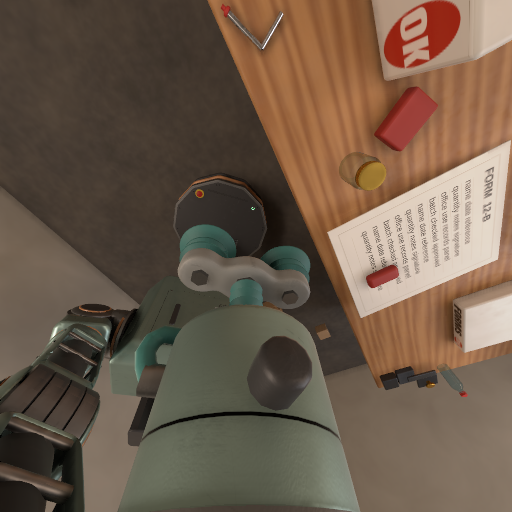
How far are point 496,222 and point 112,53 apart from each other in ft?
6.029

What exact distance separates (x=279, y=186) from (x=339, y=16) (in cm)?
94.8

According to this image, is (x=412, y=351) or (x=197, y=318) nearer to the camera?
(x=197, y=318)

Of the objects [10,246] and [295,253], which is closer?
[295,253]

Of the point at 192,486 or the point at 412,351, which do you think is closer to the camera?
the point at 192,486

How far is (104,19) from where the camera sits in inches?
39.76

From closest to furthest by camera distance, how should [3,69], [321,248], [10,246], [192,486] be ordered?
[192,486] → [321,248] → [3,69] → [10,246]

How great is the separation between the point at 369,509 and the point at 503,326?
1.940m

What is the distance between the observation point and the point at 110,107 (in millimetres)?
1190

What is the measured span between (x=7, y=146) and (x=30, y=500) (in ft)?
6.314

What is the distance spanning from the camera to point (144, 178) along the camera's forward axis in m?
1.396

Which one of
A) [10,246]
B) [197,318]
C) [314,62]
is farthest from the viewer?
[10,246]

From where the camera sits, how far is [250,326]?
6.1 centimetres

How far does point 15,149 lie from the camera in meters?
1.283

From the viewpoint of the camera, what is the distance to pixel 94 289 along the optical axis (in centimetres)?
166.6

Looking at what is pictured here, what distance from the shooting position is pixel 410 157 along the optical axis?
68.4cm

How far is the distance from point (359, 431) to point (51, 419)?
2861 mm

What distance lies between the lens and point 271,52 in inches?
21.25

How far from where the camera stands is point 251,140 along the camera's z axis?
1.300 meters

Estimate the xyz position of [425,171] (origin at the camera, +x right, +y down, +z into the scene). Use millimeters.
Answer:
(549, -274, 708)

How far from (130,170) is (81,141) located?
0.282 meters

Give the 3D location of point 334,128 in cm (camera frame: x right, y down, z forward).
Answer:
(22.8, -37.0, 63.3)

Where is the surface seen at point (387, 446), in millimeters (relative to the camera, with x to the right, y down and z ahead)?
(1225, 1774, 2035)
